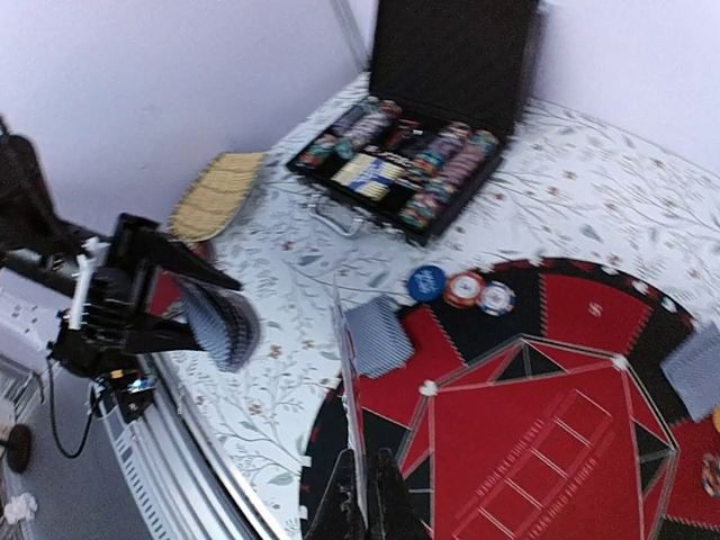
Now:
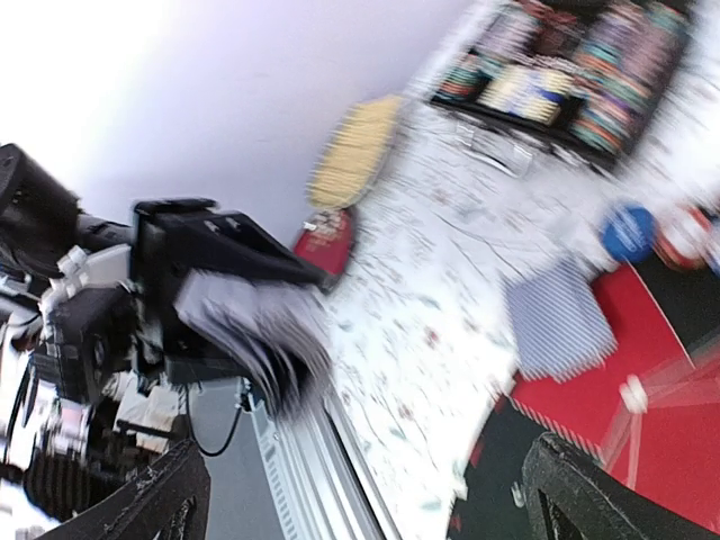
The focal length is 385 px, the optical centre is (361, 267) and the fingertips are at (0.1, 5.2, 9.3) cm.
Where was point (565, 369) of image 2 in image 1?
[377, 369]
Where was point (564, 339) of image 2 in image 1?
[376, 350]
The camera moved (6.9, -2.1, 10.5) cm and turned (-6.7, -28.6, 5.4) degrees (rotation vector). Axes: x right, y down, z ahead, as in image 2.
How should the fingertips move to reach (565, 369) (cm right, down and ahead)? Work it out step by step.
In image 1: (377, 369)
Lens distortion: too large to triangulate
Estimated depth ~ 24.7 cm
Right of the camera ~ 14.9 cm
Down from the camera ~ 7.4 cm
From the fingertips = (right, down, depth) - fingertips = (14.9, 7.4, 24.7) - (0.1, 5.2, 9.3) = (14.8, 2.2, 15.4) cm
Between the fingers? no
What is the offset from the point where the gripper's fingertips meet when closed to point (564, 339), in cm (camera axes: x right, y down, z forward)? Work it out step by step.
In image 1: (376, 350)
Lens distortion: too large to triangulate
Estimated depth ~ 25.6 cm
Right of the camera ~ 15.1 cm
Down from the camera ~ 5.3 cm
From the fingertips = (right, down, depth) - fingertips = (15.1, 5.3, 25.6) - (0.1, 5.2, 9.3) = (15.0, 0.1, 16.3) cm
Between the fingers? no
